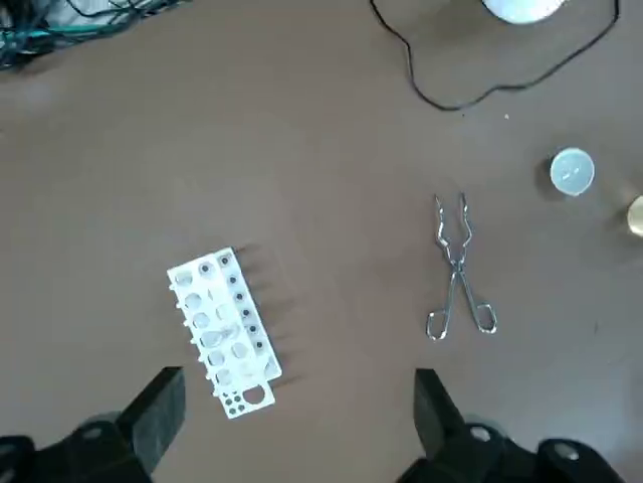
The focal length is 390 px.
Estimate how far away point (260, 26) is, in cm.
58.2
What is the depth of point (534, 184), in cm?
60.0
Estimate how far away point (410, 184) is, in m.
0.60
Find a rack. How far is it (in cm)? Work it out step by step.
Location: (223, 333)
Edge pixels: (197, 257), (258, 408)
Size in the image = sqrt((258 - 197)^2 + (408 - 257)^2) = 163 px
Physical size ≈ 22.3 cm
Distance = focal length * physical size / size in the image = 390 * 22.3 / 163 = 53.4 cm
